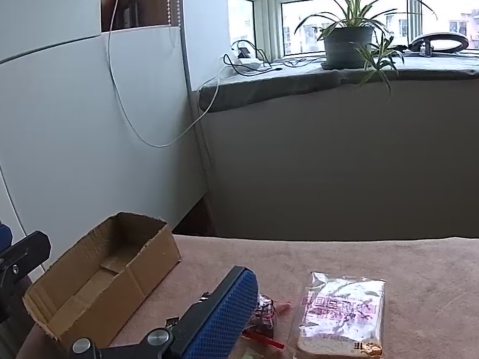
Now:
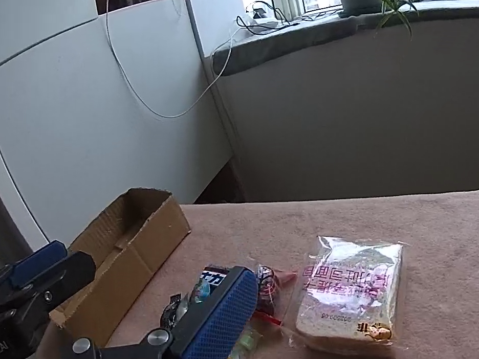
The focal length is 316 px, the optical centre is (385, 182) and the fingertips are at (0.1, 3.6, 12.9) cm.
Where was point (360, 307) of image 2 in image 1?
[354, 330]
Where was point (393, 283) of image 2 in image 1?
[380, 311]
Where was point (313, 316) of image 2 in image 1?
[313, 338]
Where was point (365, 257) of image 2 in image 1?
[354, 291]
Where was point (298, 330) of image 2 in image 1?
[300, 349]
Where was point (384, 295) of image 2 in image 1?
[373, 321]
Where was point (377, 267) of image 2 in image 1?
[366, 299]
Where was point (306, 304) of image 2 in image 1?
[306, 327]
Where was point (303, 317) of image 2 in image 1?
[304, 339]
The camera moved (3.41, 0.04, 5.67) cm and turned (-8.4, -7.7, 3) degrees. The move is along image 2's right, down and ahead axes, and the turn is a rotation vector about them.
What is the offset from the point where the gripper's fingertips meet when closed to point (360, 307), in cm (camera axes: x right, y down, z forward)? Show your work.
In image 1: (354, 330)
Lens distortion: large, but it mostly cancels out here
With the camera's turn undone = (354, 330) rotated by (8.4, 7.7, -3) degrees = (403, 277)
Disparity in x = 403 - 360 = 43 px
Pixels from centre = 403 - 385 = 18 px
Depth = (focal length * move right - pixels from centre * move ahead) / disparity = (316 * 3.41 - 18 * 5.67) / 43 = (1077.56 - 102.06) / 43 = 975.5 / 43 = 22.7 cm
Right of the camera ≈ -1.9 cm
Down from the camera ≈ 9.5 cm
Offset = (right, down, depth) - fingertips = (-1.9, 9.5, 22.7) - (0.1, 3.6, 12.9) = (-2.0, 5.9, 9.8) cm
Would closing now pinch that exact spot? no
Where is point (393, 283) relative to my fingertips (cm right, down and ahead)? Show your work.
In image 1: (380, 311)
Lens distortion: small
With the camera's turn undone = (380, 311) rotated by (8.4, 7.7, -3) degrees = (427, 259)
Disparity in x = 427 - 393 = 34 px
Pixels from centre = 427 - 385 = 42 px
Depth = (focal length * move right - pixels from centre * move ahead) / disparity = (316 * 3.41 - 42 * 5.67) / 34 = (1077.56 - 238.14) / 34 = 839.42 / 34 = 24.7 cm
Right of the camera ≈ 0.7 cm
Down from the camera ≈ 8.2 cm
Offset = (right, down, depth) - fingertips = (0.7, 8.2, 24.7) - (0.1, 3.6, 12.9) = (0.6, 4.6, 11.8) cm
Would closing now pinch that exact spot? no
